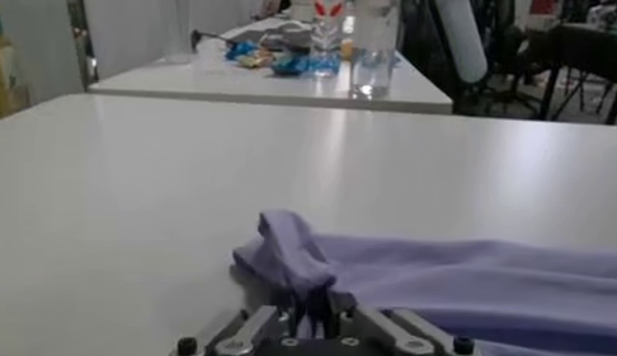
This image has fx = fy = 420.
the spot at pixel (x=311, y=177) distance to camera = 15.1 in
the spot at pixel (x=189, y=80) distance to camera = 29.6 in
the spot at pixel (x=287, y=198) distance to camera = 13.5 in
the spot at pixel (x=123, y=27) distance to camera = 85.6 in
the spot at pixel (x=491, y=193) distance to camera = 14.5 in
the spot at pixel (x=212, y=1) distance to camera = 140.6 in
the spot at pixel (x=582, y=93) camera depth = 151.0 in
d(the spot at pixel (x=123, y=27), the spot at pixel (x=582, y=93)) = 148.1 in
